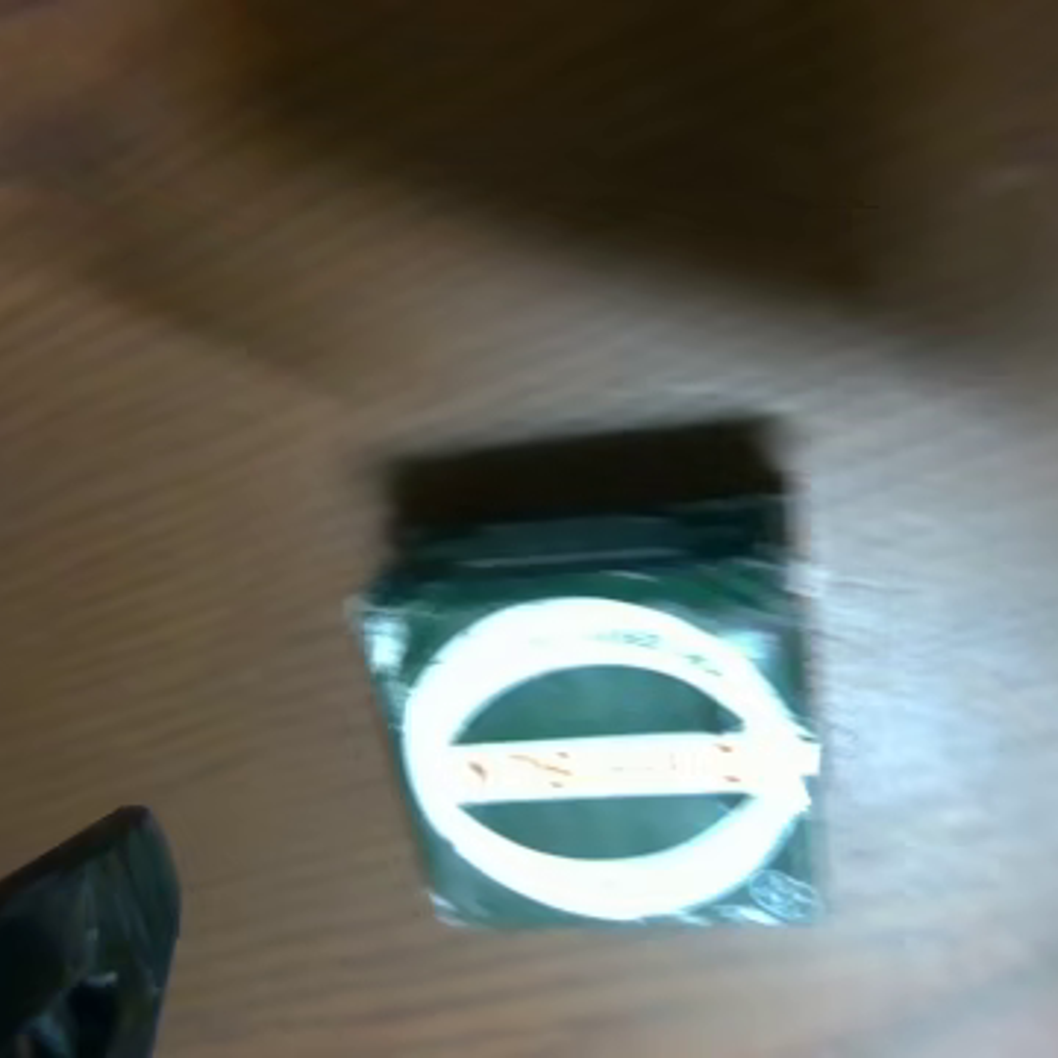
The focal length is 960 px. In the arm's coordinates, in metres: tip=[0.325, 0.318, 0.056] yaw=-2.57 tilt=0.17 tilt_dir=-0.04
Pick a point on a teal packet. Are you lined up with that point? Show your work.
Teal packet: pixel (580, 636)
Spot straight below the gripper: (655, 680)
Error right in the image: about -0.010 m
Error up in the image: about 0.006 m
Image right, in the arm's axes = (cos(yaw), sin(yaw)) = (cos(-2.57), sin(-2.57)) = (-0.841, -0.541)
Image up, in the arm's axes = (-sin(yaw), cos(yaw)) = (0.541, -0.841)
Move = error right * image right + error up * image up = -0.010 * (-0.841, -0.541) + 0.006 * (0.541, -0.841) = (0.012, 0.000) m
New position = tip + move = (0.325, 0.318) + (0.012, 0.000) = (0.337, 0.318) m
Distance to move = sqrt(0.012^2 + 0.000^2) = 0.012 m
Lined up (within 0.02 m)? 0.012 < 0.02, so yes
